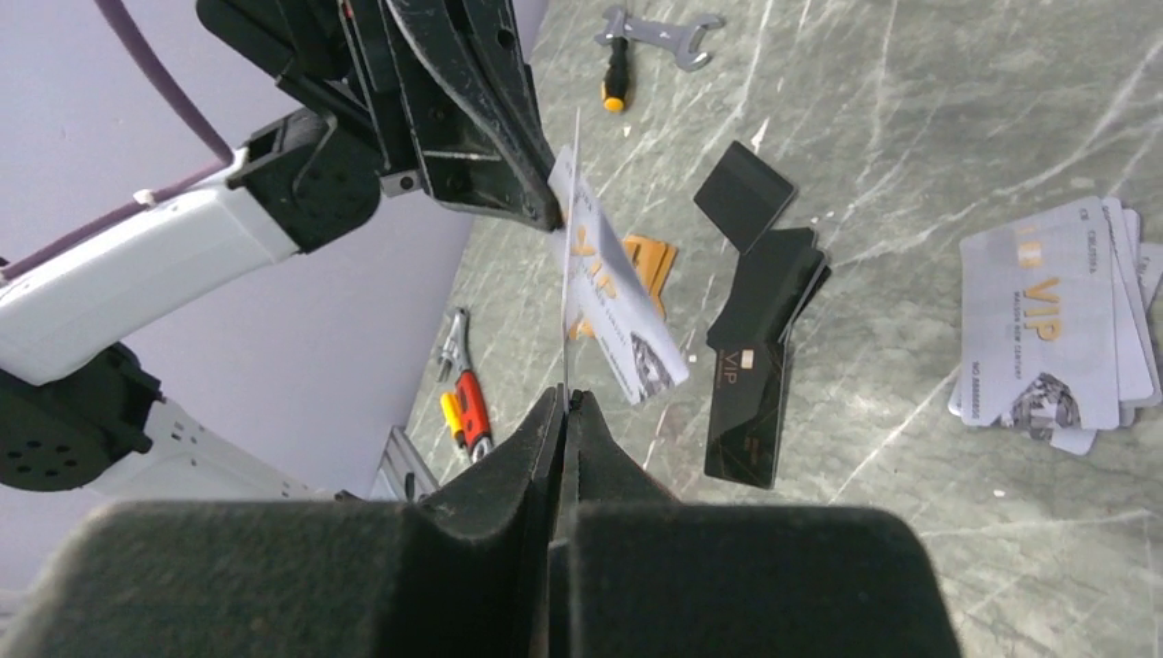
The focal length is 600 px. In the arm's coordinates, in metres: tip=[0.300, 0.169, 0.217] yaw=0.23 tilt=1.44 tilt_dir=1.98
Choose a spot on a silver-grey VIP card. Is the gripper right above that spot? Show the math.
Silver-grey VIP card: pixel (1040, 370)
Where the gripper would land: (958, 500)
Error right in the image ~ 0.047 m
Error up in the image ~ 0.043 m
Image right, in the arm's axes = (cos(yaw), sin(yaw)) = (cos(0.23), sin(0.23)) = (0.974, 0.228)
Image up, in the arm's axes = (-sin(yaw), cos(yaw)) = (-0.228, 0.974)
Move = error right * image right + error up * image up = 0.047 * (0.974, 0.228) + 0.043 * (-0.228, 0.974) = (0.036, 0.053) m
Target = tip + move = (0.300, 0.169) + (0.036, 0.053) = (0.336, 0.222) m
Distance to move = sqrt(0.036**2 + 0.053**2) = 0.064 m
Lined up (within 0.02 m)? 0.064 >= 0.02, so no
